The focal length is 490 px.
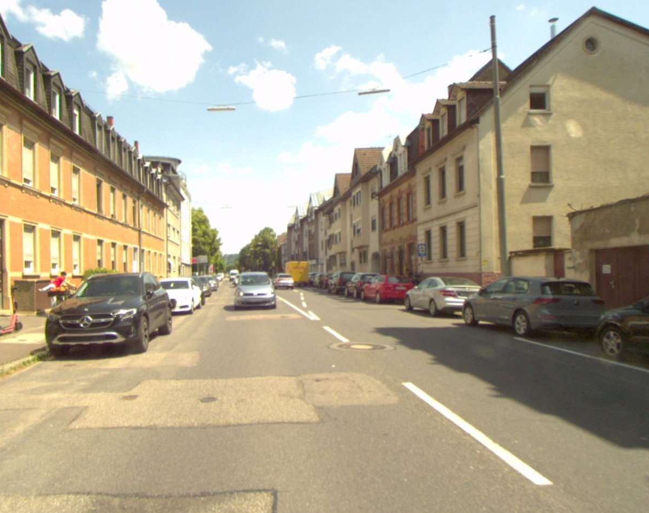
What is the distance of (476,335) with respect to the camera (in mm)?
13212

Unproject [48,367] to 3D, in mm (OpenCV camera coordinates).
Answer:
(-5274, 2107, 8665)

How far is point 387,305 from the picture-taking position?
75.9 feet

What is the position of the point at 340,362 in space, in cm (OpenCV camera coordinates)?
(23, 190, 887)

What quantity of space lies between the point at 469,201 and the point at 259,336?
1562cm

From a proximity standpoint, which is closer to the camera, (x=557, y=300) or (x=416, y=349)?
(x=416, y=349)

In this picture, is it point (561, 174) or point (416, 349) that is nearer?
point (416, 349)

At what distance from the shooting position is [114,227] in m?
27.5

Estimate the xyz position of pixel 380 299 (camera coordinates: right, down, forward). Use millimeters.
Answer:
(2455, 2113, 24142)

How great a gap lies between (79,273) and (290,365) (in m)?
17.9

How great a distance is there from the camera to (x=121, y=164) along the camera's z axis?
97.1 ft

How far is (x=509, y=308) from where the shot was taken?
41.3 ft

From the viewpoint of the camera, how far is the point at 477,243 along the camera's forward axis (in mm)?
23976

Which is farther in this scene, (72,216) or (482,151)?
(482,151)

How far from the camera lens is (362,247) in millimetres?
49162

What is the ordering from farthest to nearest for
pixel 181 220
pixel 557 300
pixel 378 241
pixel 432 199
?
pixel 181 220 → pixel 378 241 → pixel 432 199 → pixel 557 300

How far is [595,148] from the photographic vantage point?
80.1ft

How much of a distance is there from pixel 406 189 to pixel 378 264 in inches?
460

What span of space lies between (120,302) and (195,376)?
120 inches

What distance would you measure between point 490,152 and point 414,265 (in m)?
12.1

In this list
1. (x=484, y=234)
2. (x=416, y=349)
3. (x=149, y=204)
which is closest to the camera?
(x=416, y=349)

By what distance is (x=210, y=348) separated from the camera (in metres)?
10.8

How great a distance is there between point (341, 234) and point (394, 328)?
44.3 m
